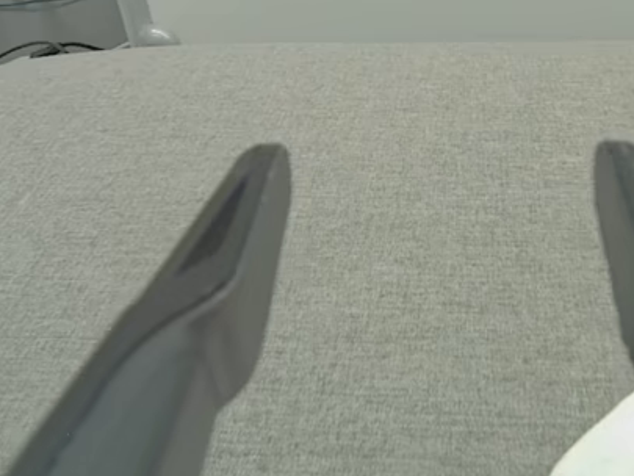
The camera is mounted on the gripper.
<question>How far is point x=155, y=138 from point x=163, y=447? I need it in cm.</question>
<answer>29.2 centimetres</answer>
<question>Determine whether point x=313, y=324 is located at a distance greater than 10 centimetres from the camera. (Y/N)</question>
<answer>Y</answer>
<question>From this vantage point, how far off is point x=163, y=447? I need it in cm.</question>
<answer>7.2 centimetres</answer>
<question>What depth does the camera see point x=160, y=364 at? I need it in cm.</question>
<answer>7.4 centimetres</answer>
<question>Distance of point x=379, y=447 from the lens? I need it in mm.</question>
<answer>217 millimetres</answer>
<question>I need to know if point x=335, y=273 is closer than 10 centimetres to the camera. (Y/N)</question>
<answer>N</answer>
